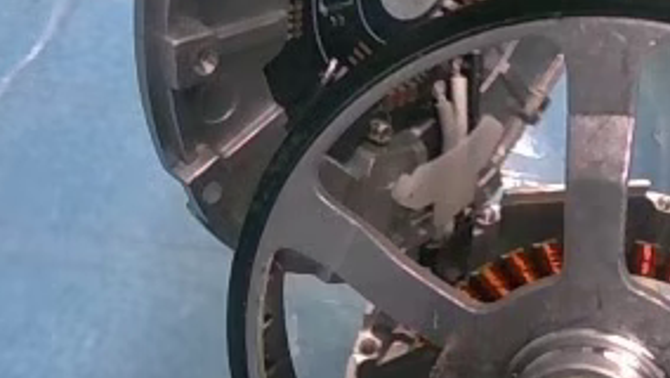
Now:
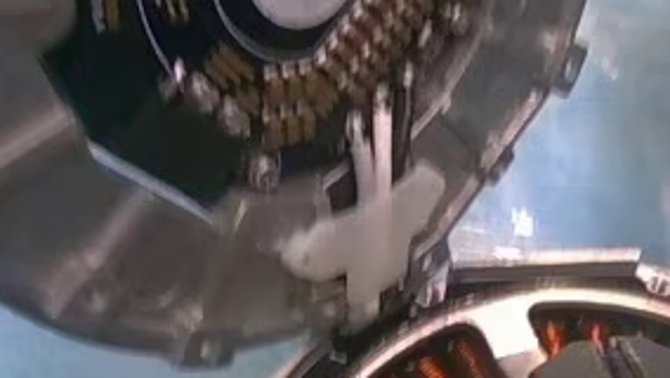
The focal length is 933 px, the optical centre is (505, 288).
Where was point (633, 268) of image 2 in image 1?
[644, 191]
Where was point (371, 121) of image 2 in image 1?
[451, 84]
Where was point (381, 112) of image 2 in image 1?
[457, 76]
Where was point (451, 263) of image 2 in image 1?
[504, 189]
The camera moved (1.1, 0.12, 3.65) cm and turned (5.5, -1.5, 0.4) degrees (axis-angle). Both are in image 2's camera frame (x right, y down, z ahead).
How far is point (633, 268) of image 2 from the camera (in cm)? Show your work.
In image 1: (644, 191)
Lens distortion: small
With the camera's turn undone = (644, 191) rotated by (-5.5, 1.5, -0.4) degrees = (668, 280)
Parallax in x = 668 - 633 = 35 px
Pixels from centre = 668 - 505 = 163 px
Depth = (focal length × move right - pixels from centre × move ahead) / parallax = (933 × 1.1 - 163 × 3.65) / 35 = (1026.3 - 594.95) / 35 = 431.35 / 35 = 12.3 cm
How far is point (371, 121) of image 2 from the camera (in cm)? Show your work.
In image 1: (451, 84)
Lens distortion: small
With the camera's turn undone = (451, 84) rotated by (-5.5, 1.5, -0.4) degrees = (475, 177)
Parallax in x = 475 - 371 = 104 px
Pixels from centre = 475 - 505 = -30 px
Depth = (focal length × move right - pixels from centre × move ahead) / parallax = (933 × 1.1 - (-30) × 3.65) / 104 = (1026.3 - (-109.5)) / 104 = 1135.8 / 104 = 10.9 cm
